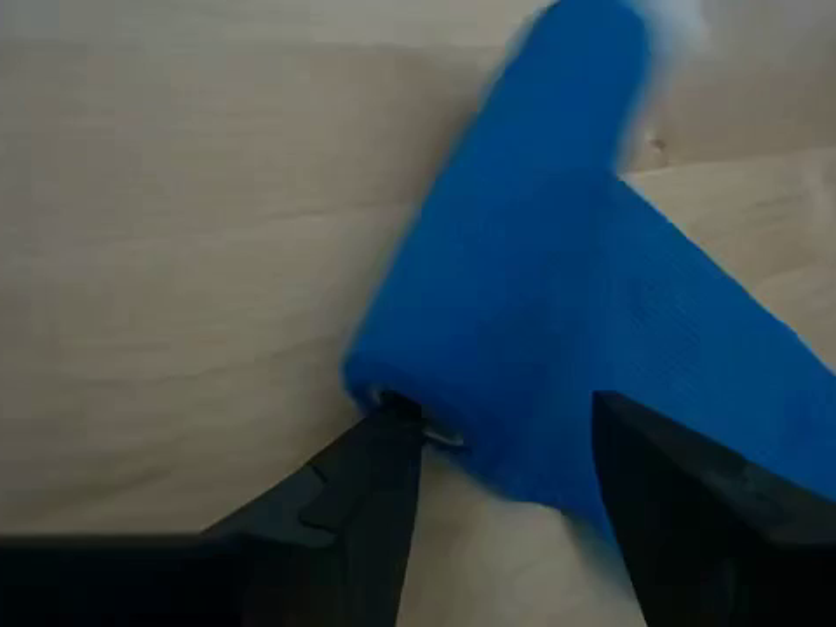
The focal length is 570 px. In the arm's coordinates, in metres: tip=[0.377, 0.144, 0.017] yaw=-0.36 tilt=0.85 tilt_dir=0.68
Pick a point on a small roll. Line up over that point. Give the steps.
Small roll: pixel (493, 331)
Spot straight below the gripper: (491, 420)
Error right in the image ≈ -0.001 m
Error up in the image ≈ 0.018 m
Image right, in the arm's axes = (cos(yaw), sin(yaw)) = (cos(-0.36), sin(-0.36)) = (0.936, -0.352)
Image up, in the arm's axes = (-sin(yaw), cos(yaw)) = (0.352, 0.936)
Move = error right * image right + error up * image up = -0.001 * (0.936, -0.352) + 0.018 * (0.352, 0.936) = (0.005, 0.017) m
Target = tip + move = (0.377, 0.144) + (0.005, 0.017) = (0.382, 0.161) m
Length of the move = sqrt(0.005^2 + 0.017^2) = 0.018 m
Lined up to begin with (within 0.02 m)? 0.018 < 0.02, so yes
